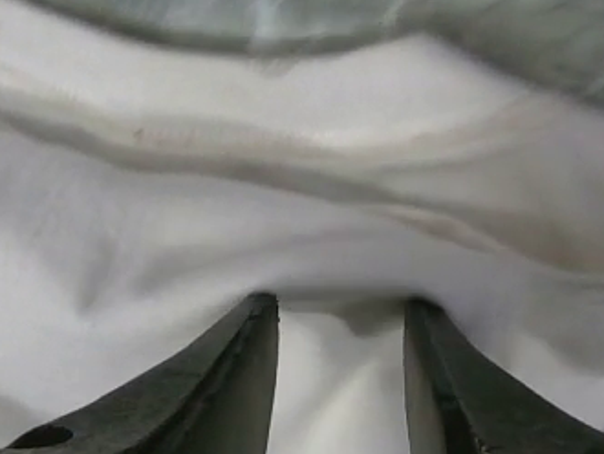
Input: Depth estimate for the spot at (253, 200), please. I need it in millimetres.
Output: About 174 mm from the camera.
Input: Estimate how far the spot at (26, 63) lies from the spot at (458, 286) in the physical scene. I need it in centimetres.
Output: 12.2 cm
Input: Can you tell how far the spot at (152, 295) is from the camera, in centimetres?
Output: That's 19.3 cm.
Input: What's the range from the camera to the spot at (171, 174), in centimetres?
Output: It's about 18.2 cm away.
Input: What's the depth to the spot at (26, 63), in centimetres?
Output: It's about 18.8 cm away.
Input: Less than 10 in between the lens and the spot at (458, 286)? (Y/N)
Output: Y
